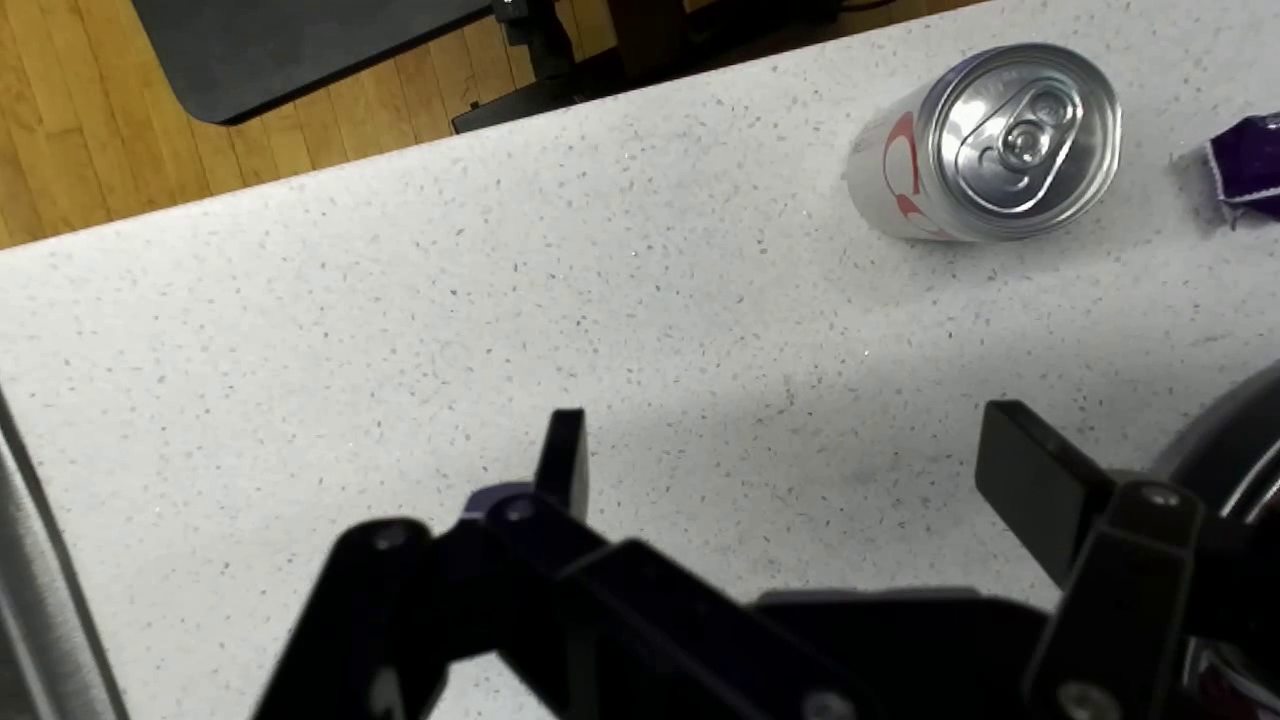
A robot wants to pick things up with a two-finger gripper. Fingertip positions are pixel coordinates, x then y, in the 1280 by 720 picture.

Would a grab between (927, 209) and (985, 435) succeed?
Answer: No

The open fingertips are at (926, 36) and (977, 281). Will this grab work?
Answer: Yes

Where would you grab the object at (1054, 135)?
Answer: [[956, 33], [1004, 268]]

